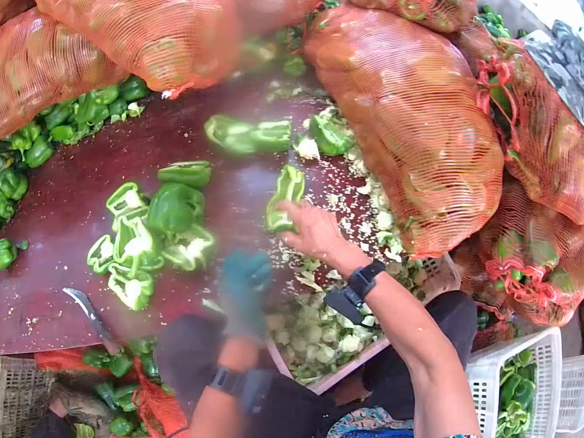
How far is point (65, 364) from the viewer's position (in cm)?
54.7

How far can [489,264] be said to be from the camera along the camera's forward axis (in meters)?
0.557

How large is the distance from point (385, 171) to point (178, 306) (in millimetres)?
482

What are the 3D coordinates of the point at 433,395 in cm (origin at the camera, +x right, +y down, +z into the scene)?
(17.4, 19.4, 23.1)

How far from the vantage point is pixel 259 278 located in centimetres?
45.3

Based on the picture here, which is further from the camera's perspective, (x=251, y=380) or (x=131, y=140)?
(x=131, y=140)

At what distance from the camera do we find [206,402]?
11.56 inches

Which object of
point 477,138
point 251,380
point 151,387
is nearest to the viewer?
point 251,380

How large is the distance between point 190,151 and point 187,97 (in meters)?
0.210

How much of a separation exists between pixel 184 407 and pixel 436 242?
0.512 metres

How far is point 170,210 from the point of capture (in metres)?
0.436

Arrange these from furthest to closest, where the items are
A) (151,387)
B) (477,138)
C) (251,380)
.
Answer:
1. (151,387)
2. (477,138)
3. (251,380)

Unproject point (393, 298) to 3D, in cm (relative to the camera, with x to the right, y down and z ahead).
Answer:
(13.9, 10.2, 33.2)

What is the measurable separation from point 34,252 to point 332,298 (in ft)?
2.280

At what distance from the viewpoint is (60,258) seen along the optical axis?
0.445 m

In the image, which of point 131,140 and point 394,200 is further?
point 131,140

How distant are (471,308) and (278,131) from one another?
0.615 m

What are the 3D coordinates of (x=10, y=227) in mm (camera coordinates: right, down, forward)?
(-779, 9, 445)

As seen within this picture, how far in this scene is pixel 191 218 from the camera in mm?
479

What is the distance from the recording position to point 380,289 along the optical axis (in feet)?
1.140

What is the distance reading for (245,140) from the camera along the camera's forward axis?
582 millimetres

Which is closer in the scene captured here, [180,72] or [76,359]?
[180,72]

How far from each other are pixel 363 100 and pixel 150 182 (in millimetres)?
509
